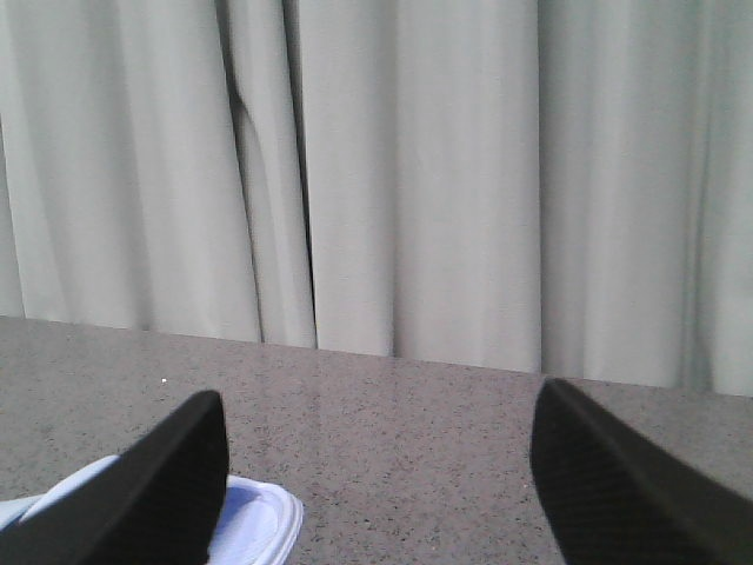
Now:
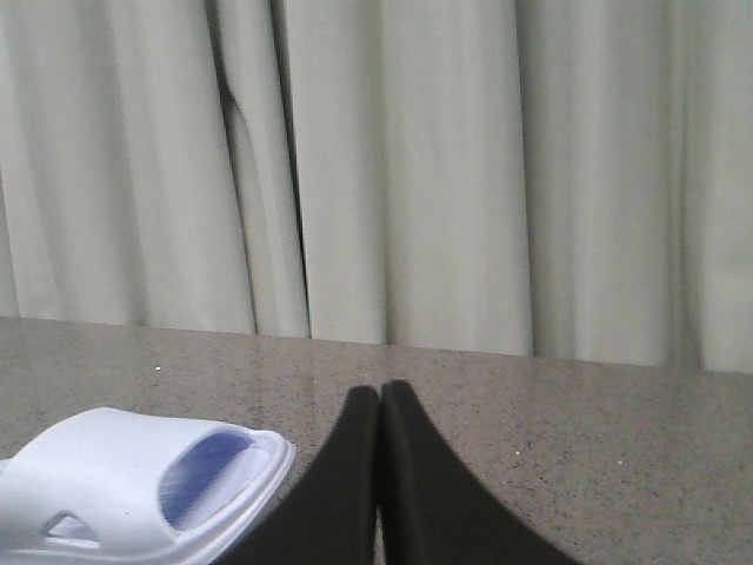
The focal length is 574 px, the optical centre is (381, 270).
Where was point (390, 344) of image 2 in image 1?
[396, 356]
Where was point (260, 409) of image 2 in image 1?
[266, 429]
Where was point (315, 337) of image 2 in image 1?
[322, 347]
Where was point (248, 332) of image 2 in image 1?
[254, 340]
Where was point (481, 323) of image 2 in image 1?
[489, 338]
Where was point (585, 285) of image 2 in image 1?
[596, 303]
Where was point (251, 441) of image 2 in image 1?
[258, 494]
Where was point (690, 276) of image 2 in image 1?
[703, 296]
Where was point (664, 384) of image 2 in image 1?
[674, 407]
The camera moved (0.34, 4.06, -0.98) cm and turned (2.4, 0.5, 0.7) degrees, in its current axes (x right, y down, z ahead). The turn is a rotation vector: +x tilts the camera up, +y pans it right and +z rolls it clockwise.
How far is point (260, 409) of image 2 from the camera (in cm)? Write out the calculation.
Same point in image 1: (266, 429)
Lens distortion: small
Corrected for the turn = (266, 429) rotated by (-2.4, -0.5, -0.7) degrees = (261, 457)
Parallax in y = 457 − 409 = 48 px
Pixels from centre = 457 − 270 = 187 px
Depth = (focal length × move down − pixels from centre × move ahead) / parallax = (574 × 4.06 − 187 × (-0.98)) / 48 = (2330.44 − (-183.26)) / 48 = 2513.7 / 48 = 52.4 cm
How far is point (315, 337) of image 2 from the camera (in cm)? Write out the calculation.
Same point in image 1: (322, 347)
Lens distortion: small
Corrected for the turn = (322, 347) rotated by (-2.4, -0.5, -0.7) degrees = (318, 372)
Parallax in y = 372 − 337 = 35 px
Pixels from centre = 372 − 270 = 102 px
Depth = (focal length × move down − pixels from centre × move ahead) / parallax = (574 × 4.06 − 102 × (-0.98)) / 35 = (2330.44 − (-99.96)) / 35 = 2430.4 / 35 = 69.4 cm
